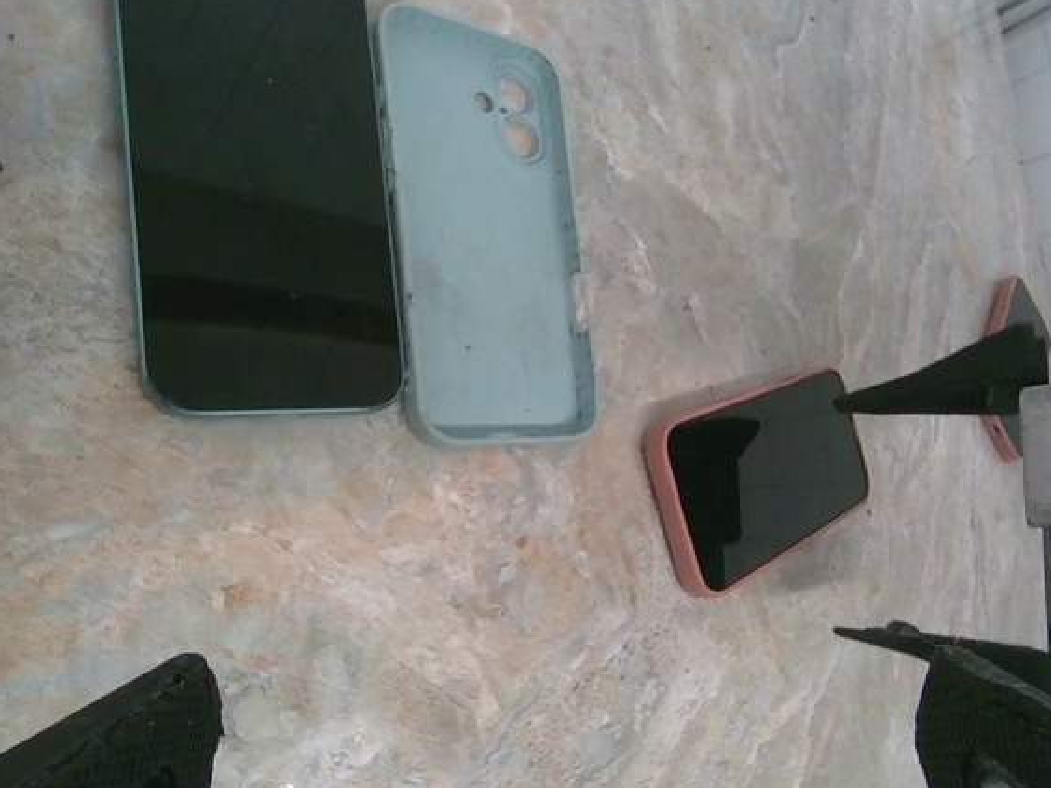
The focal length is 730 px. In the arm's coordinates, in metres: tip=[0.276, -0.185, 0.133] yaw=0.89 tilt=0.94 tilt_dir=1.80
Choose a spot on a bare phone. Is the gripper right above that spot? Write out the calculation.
Bare phone: pixel (254, 194)
Going straight down, the gripper lands at: (257, 647)
Gap right in the picture ≈ -0.014 m
Gap up in the picture ≈ 0.120 m
Picture right, in the arm's axes = (cos(yaw), sin(yaw)) = (cos(0.89), sin(0.89)) = (0.629, 0.777)
Picture up, in the arm's axes = (-sin(yaw), cos(yaw)) = (-0.777, 0.629)
Move = gap right × picture right + gap up × picture up = -0.014 × (0.629, 0.777) + 0.120 × (-0.777, 0.629) = (-0.102, 0.065) m
Goal = tip + move = (0.276, -0.185) + (-0.102, 0.065) = (0.174, -0.120) m
Distance to move = √((-0.102)² + 0.065²) = 0.121 m
Lined up (within 0.02 m)? 0.121 ≥ 0.02, so no
